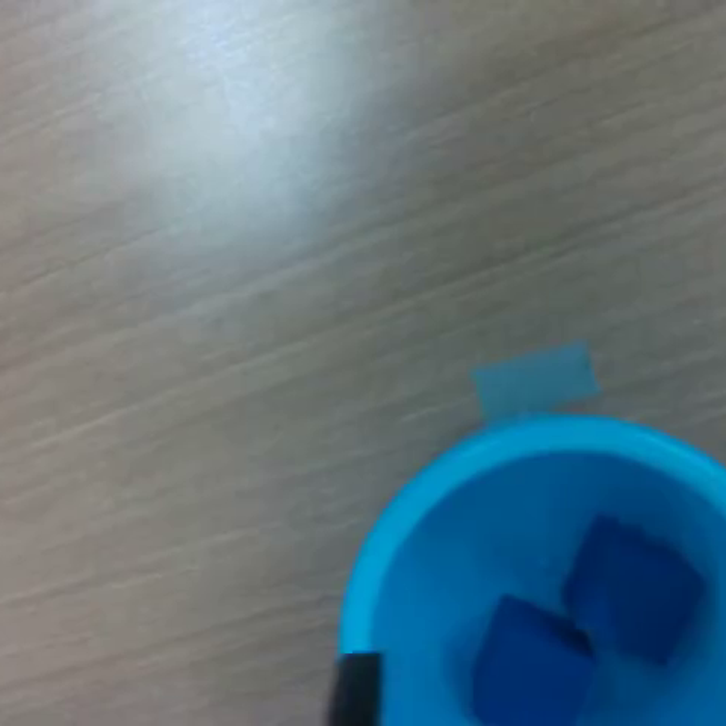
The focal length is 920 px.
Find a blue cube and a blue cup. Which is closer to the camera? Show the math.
Blue cube: at (534, 666), depth ≈ 23.9 cm
Blue cup: at (490, 525), depth ≈ 26.4 cm
Compare the depths: 23.9 < 26.4
Closer to the camera: blue cube
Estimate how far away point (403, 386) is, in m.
0.268
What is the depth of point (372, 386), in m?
0.268
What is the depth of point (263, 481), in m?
0.272
